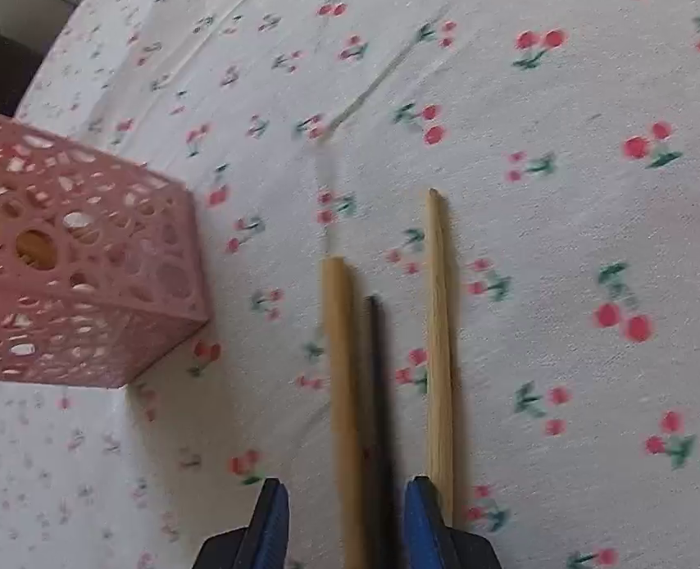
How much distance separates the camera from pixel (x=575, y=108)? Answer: 4.7 inches
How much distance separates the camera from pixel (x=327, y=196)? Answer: 6.2 inches
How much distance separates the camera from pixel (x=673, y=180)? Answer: 4.0 inches
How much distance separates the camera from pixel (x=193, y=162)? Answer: 8.2 inches
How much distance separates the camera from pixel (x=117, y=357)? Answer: 7.0 inches
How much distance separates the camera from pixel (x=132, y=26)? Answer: 10.7 inches
